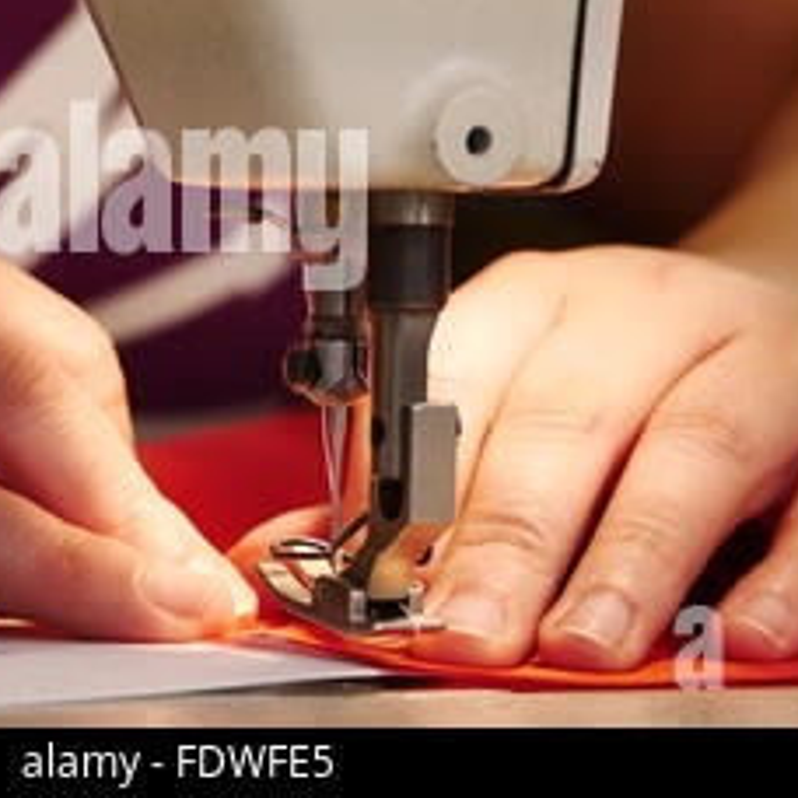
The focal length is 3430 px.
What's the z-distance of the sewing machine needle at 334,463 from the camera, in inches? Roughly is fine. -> about 18in
